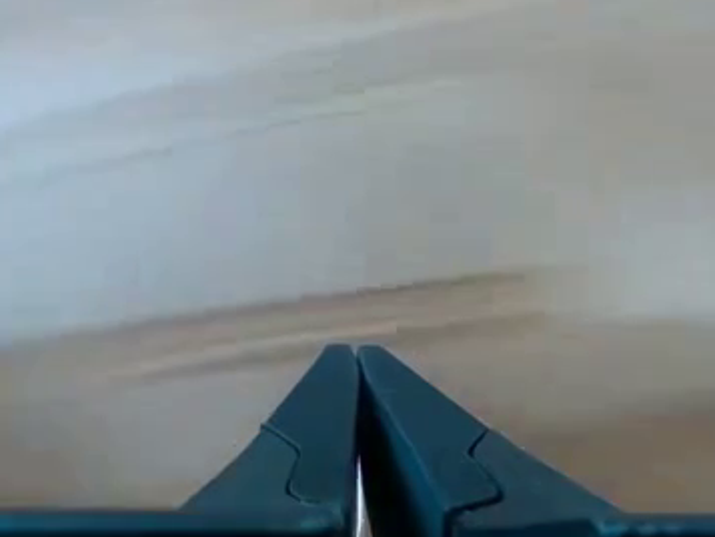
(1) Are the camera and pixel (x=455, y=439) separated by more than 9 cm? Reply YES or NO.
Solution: NO.
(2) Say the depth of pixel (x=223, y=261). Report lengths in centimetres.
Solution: 11 cm.
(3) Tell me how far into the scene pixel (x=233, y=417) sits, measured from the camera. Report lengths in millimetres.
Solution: 113 mm.
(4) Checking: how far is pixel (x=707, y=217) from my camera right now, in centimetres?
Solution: 11 cm.
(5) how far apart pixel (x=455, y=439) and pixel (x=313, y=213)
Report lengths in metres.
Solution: 0.05 m.
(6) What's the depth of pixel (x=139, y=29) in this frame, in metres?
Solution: 0.11 m.
